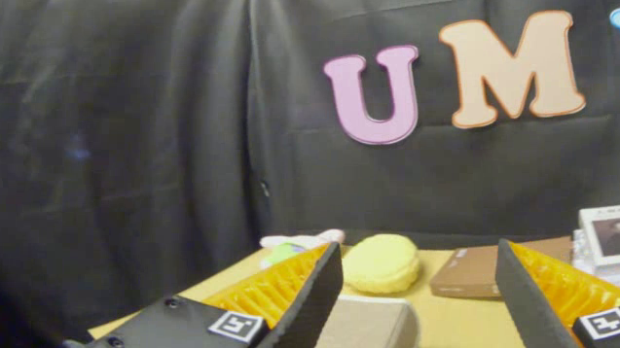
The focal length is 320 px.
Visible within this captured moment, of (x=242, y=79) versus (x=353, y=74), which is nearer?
(x=353, y=74)

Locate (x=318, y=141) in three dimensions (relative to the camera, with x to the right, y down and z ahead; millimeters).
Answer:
(27, -116, 1008)

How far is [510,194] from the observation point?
74.2cm

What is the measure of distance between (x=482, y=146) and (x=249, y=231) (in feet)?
2.711

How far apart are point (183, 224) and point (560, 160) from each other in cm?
113.8

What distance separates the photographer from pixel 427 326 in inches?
18.77

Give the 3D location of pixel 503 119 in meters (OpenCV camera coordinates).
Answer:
(0.495, -0.156, 0.701)

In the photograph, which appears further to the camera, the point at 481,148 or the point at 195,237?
the point at 195,237

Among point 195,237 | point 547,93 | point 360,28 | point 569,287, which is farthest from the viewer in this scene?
point 195,237

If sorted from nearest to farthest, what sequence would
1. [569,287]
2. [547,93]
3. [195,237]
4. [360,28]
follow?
[569,287], [547,93], [360,28], [195,237]

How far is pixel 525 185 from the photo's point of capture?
713 millimetres

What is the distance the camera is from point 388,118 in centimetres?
87.2

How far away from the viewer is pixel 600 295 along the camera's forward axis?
6.9 centimetres

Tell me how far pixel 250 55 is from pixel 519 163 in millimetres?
943

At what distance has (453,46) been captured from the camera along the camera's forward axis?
718mm

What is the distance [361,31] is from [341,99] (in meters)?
0.245

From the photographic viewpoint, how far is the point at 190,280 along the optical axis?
3.234 feet

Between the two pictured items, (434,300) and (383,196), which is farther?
(383,196)

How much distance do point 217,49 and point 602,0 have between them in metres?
1.212

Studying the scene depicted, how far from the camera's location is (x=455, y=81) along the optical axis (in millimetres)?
740

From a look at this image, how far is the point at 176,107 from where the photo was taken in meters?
0.943

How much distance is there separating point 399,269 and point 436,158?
409 millimetres

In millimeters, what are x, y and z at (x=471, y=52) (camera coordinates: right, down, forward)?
(409, -367, 696)
